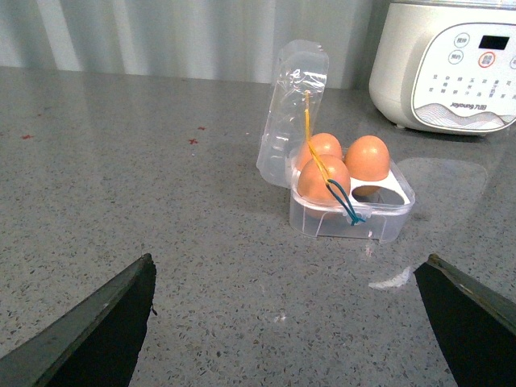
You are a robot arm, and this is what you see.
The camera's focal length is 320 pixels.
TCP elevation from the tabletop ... 9.7 cm
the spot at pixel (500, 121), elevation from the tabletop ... 3.9 cm
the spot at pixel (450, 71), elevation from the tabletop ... 9.7 cm
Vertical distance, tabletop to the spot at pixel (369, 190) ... 2.9 cm
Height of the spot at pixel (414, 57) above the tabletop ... 10.7 cm
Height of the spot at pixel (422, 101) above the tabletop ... 5.6 cm
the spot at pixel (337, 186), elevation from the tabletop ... 4.6 cm
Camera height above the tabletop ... 16.9 cm
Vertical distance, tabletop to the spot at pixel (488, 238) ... 0.0 cm
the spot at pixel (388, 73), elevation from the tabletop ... 7.8 cm
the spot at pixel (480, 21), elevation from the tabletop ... 15.4 cm
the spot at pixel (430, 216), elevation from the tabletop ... 0.0 cm
